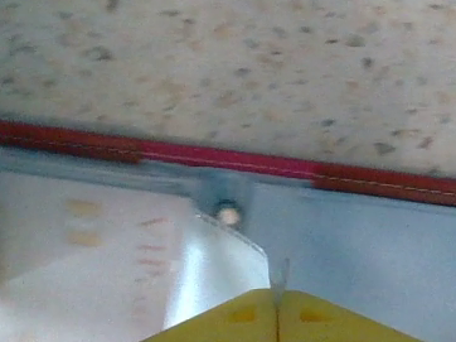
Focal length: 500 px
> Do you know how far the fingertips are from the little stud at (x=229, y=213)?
32 mm in a straight line.
